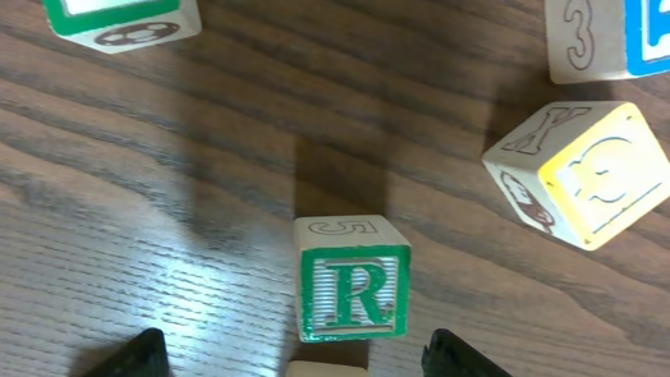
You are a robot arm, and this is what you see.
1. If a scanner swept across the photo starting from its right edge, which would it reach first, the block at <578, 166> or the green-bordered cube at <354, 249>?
The block.
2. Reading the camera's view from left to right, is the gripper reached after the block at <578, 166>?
No.
